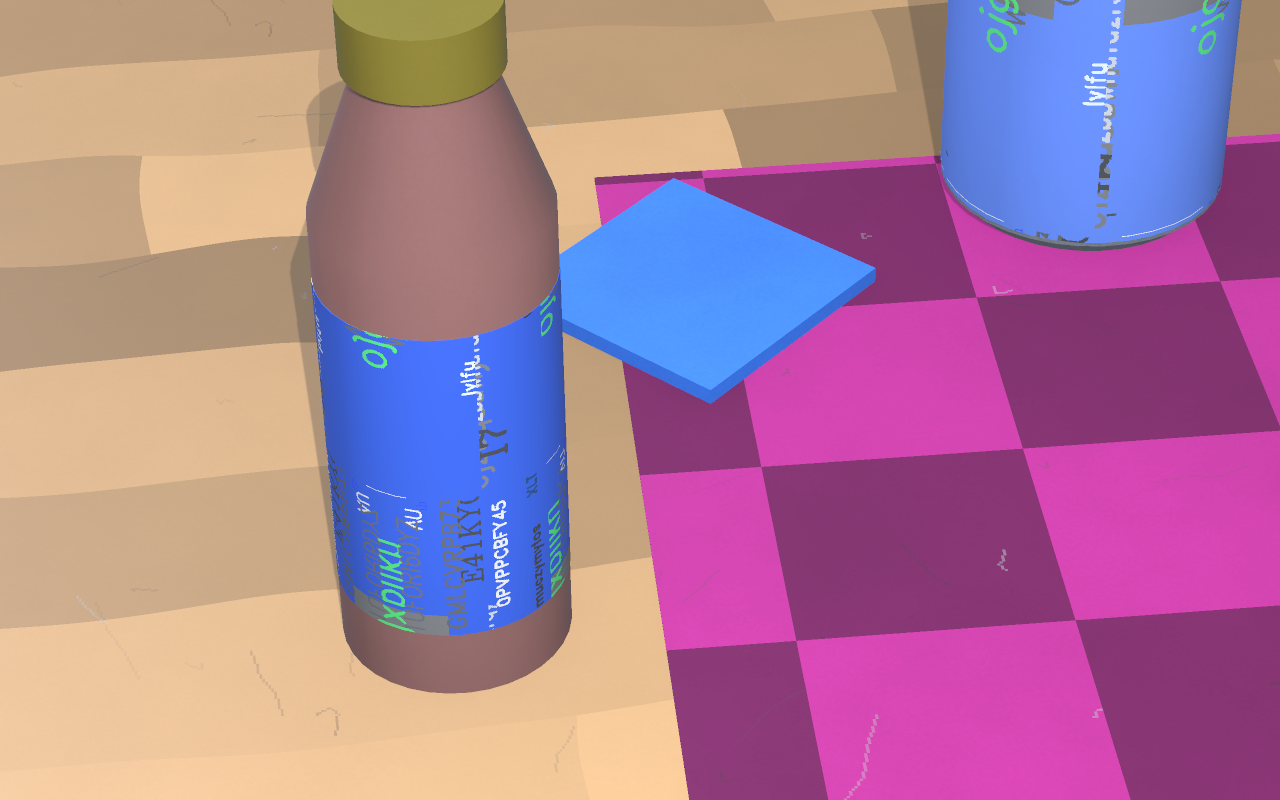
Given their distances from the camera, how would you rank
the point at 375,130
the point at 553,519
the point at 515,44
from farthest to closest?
1. the point at 515,44
2. the point at 553,519
3. the point at 375,130

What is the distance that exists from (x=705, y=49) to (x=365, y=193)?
266 millimetres

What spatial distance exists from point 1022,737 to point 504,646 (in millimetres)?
101

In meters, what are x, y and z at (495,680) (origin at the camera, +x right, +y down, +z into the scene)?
(-0.028, 0.054, 0.638)

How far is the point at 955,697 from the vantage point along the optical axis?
635 millimetres

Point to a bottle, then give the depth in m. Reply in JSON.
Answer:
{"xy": [440, 352], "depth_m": 0.589}

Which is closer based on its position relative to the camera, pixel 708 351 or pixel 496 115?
pixel 496 115

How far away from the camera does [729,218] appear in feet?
2.50

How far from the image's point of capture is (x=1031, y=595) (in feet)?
2.16

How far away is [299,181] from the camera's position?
78.4 centimetres

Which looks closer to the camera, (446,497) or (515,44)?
(446,497)

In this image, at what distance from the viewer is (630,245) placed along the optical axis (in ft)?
2.47

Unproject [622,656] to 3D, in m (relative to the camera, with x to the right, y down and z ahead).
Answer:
(-0.003, 0.050, 0.646)

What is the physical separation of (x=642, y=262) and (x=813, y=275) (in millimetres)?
39

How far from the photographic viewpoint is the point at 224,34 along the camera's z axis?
2.753ft

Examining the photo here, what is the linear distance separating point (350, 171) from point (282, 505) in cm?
12.6

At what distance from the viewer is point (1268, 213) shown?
0.77 metres

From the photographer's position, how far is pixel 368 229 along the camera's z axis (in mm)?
579
